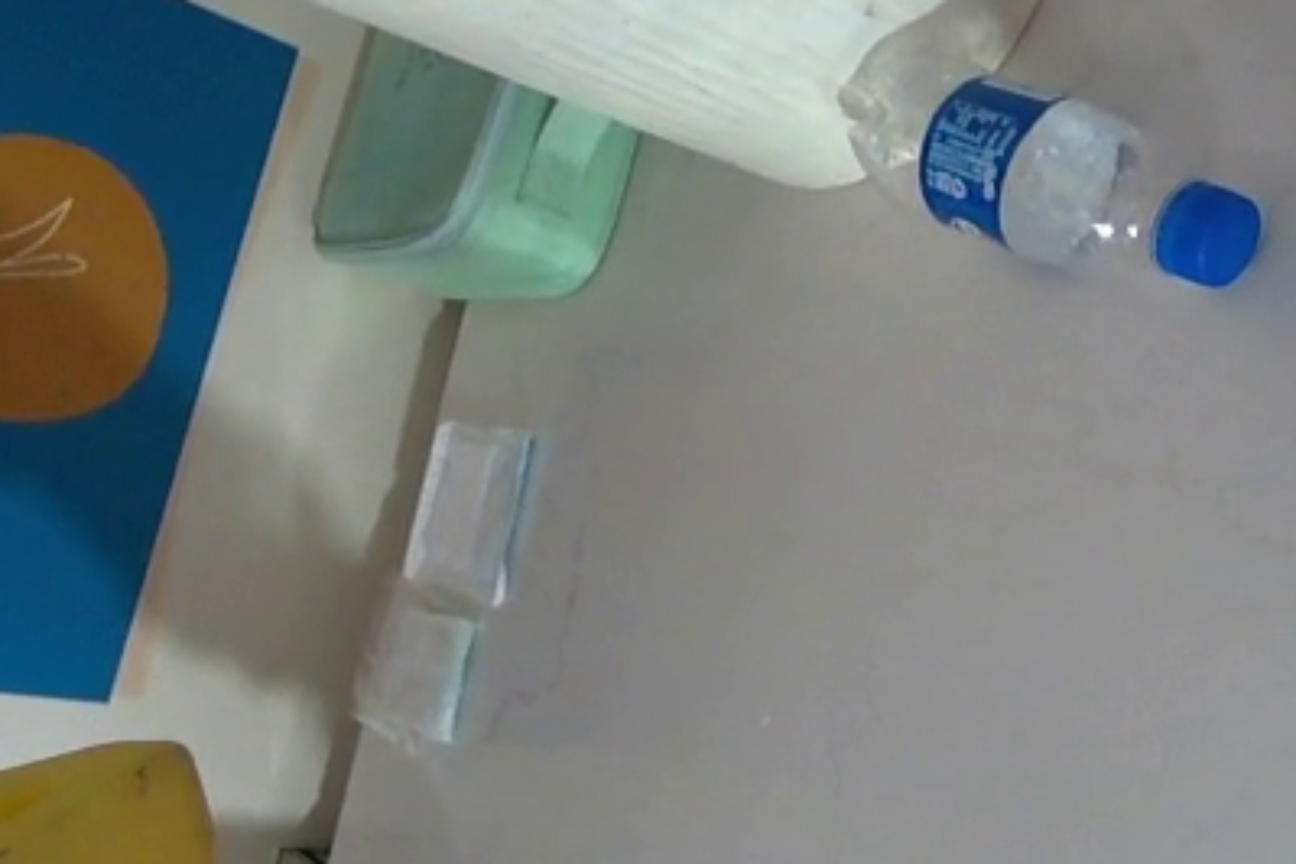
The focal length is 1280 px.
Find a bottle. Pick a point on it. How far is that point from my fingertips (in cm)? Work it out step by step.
Where the fingertips would meet: at (811, 810), depth ~ 9.4 cm
Bottle: at (1034, 173), depth ~ 42.0 cm
Ahead = object depth - fingertip depth = 42.0 - 9.4 = 32.6 cm
Right of the fingertips ~ 7.8 cm
Down from the fingertips ~ -9.3 cm
Total distance = sqrt(ahead**2 + right**2 + down**2) = sqrt(32.6**2 + 7.8**2 + (-9.3)**2) = 34.8 cm
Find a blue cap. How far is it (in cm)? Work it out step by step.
Pixel: (1206, 238)
Edges: (1162, 219), (1257, 251)
Size in the image = sqrt((1257 - 1162)**2 + (251 - 219)**2) = 100 px
Real size ~ 3.2 cm
Depth = focal length * real size / size in the image = 1280 * 3.2 / 100 = 41.0 cm
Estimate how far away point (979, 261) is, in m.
0.494
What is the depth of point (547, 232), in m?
0.683
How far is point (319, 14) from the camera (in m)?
0.823
